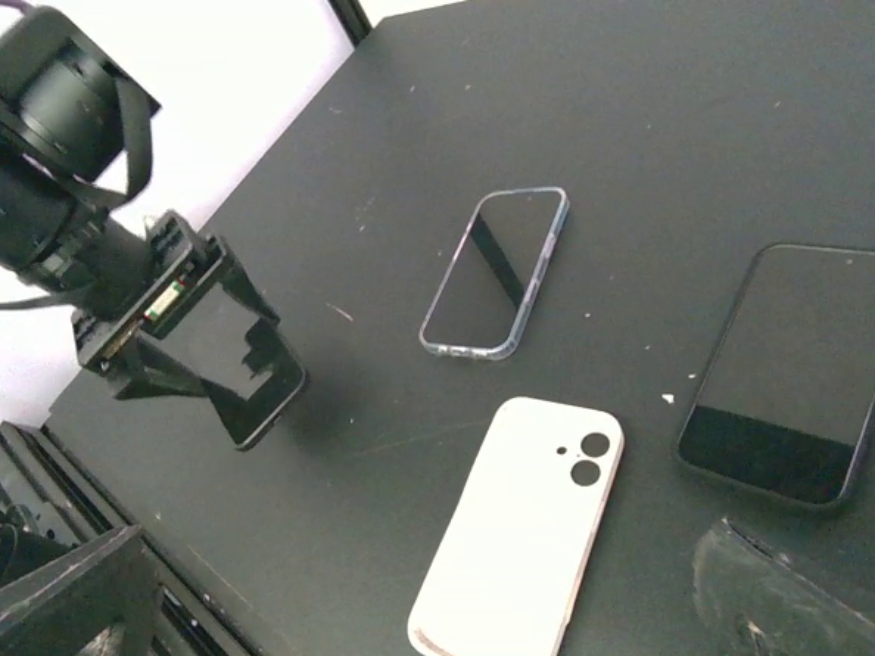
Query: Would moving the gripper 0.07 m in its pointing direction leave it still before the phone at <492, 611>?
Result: Yes.
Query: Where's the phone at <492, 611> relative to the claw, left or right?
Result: Right.
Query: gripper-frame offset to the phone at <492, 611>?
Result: Right: 0.037 m, down: 0.171 m, forward: 0.134 m.
